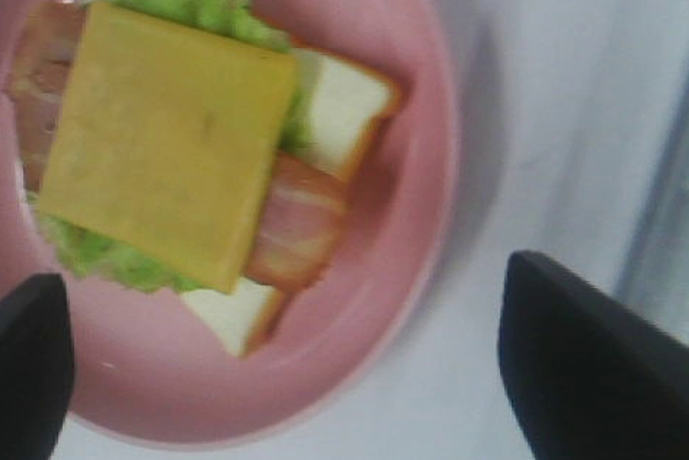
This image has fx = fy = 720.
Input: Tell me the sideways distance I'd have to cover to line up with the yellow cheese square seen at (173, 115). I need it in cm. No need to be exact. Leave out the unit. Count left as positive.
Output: 3
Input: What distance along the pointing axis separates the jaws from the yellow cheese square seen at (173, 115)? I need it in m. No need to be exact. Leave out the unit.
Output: 0.12
